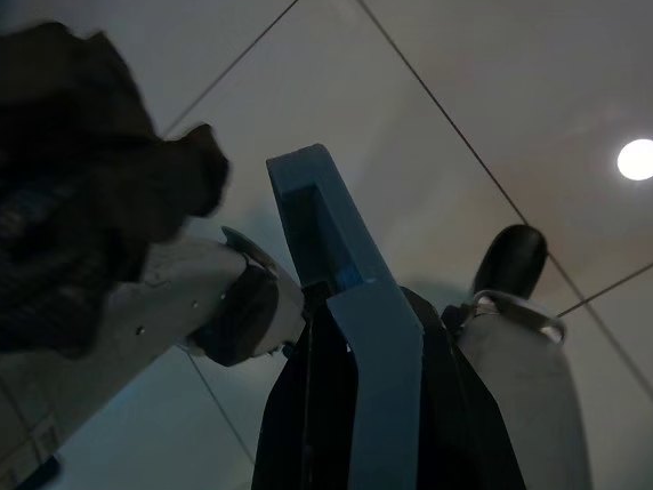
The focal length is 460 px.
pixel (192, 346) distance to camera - 32.8cm
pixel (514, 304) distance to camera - 30.8cm
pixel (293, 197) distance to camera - 10.6cm
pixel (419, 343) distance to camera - 7.2cm
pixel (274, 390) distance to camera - 7.2cm
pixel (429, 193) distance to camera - 62.9cm
